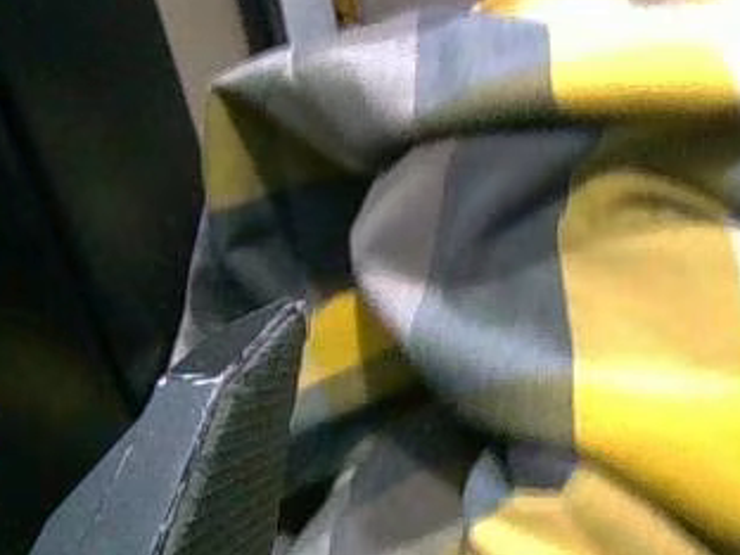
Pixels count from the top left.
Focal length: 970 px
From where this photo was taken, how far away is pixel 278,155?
~11.1 in.
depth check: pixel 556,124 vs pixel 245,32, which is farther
Pixel 245,32.
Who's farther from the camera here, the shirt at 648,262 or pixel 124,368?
Pixel 124,368.
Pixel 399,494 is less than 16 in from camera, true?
Yes.
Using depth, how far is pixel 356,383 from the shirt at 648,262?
~3.0 in.
